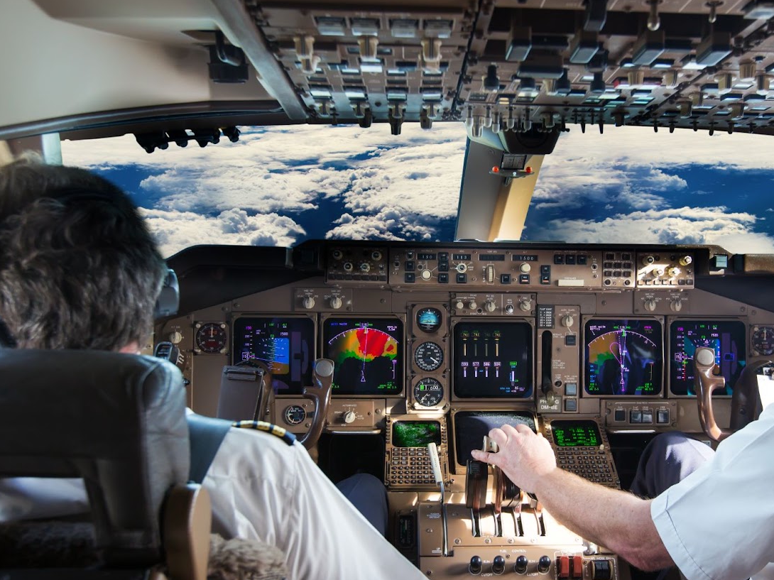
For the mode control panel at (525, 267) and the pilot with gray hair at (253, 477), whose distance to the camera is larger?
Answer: mode control panel
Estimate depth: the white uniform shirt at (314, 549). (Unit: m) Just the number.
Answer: 0.739
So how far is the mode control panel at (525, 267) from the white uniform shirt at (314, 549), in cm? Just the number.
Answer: 126.5
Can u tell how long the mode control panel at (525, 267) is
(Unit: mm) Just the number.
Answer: 855
